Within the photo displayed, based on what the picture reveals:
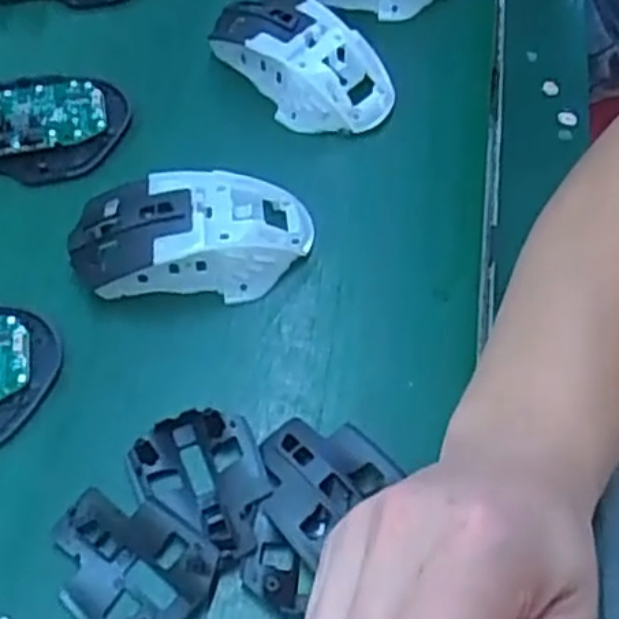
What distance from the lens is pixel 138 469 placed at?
0.375 meters

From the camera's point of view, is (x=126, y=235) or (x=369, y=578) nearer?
(x=369, y=578)

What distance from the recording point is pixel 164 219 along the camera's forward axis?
0.403 m

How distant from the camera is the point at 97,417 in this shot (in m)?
0.394

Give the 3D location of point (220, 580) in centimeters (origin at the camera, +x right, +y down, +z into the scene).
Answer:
(-3.6, 10.9, 36.0)

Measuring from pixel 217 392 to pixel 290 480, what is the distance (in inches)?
2.26

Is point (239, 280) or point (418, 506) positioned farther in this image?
point (239, 280)

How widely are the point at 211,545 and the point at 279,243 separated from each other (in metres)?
0.144

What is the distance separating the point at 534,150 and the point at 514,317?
15.6cm

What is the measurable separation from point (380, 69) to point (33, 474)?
277 millimetres

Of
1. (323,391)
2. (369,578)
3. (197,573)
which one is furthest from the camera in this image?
(323,391)

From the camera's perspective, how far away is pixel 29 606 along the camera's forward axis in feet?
1.192

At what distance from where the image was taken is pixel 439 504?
0.256 meters

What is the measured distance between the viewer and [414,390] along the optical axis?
1.324ft

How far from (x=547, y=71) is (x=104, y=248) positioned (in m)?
0.274

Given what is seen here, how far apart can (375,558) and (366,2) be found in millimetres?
361

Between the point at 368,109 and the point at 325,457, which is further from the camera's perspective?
the point at 368,109

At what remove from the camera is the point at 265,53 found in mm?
463

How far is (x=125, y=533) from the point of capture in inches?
14.40

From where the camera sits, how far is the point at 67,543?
36.3 centimetres

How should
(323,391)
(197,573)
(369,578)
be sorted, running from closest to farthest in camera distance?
(369,578) → (197,573) → (323,391)

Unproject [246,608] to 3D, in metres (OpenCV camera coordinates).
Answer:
(-0.025, 0.119, 0.356)

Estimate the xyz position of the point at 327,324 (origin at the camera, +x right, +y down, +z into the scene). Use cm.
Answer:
(0.9, 0.7, 41.9)
